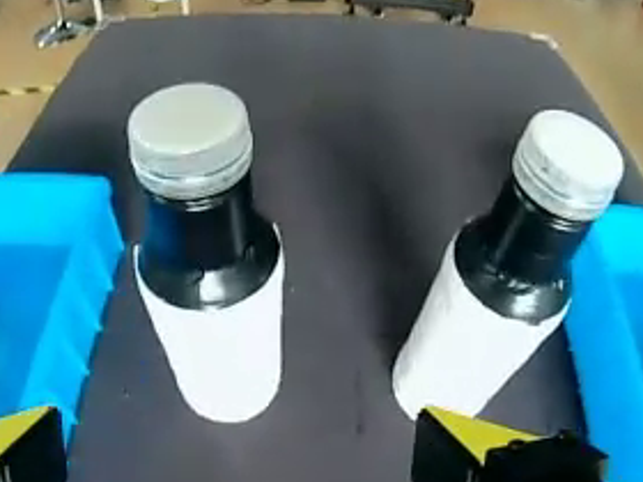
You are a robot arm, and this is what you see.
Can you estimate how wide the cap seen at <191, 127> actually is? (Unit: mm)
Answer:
37 mm
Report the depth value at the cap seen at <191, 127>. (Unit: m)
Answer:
0.143 m
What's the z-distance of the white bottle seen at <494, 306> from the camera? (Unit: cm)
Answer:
17.9 cm
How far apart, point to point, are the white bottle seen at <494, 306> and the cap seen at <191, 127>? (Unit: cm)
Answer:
13.5 cm
